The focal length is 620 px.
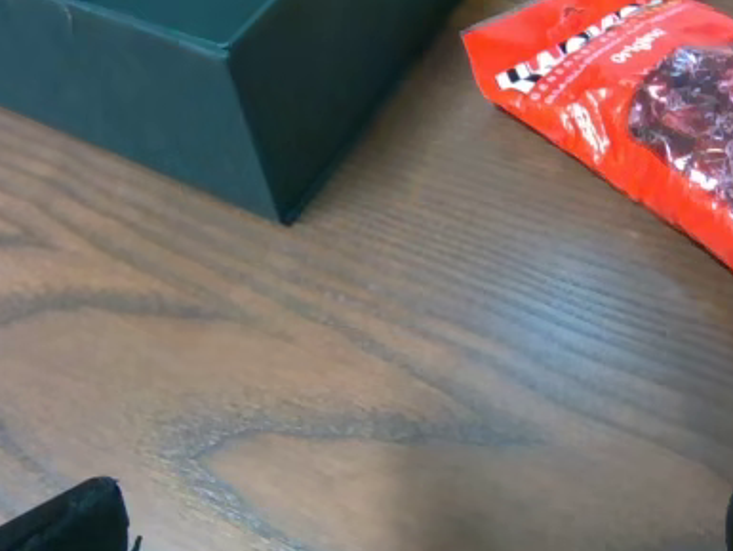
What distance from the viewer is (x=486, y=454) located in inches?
7.36

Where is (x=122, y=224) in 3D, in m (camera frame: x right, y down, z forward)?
(-0.094, -0.020, 0.249)

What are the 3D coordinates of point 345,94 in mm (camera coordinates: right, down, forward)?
(-7, -67, 234)

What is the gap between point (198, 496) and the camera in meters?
0.189

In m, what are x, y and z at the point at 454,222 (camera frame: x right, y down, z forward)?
(0.034, -0.020, 0.236)

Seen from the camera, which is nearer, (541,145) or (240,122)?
(240,122)

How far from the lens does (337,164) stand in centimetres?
25.6

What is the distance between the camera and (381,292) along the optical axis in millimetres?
222

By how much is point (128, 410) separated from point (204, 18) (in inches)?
7.90

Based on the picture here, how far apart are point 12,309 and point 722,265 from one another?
10.15 inches

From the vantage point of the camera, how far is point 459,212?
23.8 centimetres

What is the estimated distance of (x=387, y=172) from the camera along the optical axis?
0.827ft

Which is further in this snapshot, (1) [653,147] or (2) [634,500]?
(1) [653,147]

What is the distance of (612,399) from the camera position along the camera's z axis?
0.192m

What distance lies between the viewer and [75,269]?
23.9 centimetres

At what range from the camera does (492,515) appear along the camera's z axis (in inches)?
6.97

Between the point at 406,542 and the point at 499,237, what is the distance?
0.113 meters

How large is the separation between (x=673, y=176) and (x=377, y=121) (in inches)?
4.79

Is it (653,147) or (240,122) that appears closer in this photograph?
(240,122)

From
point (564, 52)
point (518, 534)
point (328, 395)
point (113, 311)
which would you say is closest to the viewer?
point (518, 534)

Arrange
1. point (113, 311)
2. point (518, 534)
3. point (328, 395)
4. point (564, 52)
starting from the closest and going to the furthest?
point (518, 534), point (328, 395), point (113, 311), point (564, 52)

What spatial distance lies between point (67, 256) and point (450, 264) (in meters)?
0.145

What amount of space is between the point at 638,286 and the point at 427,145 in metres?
0.102
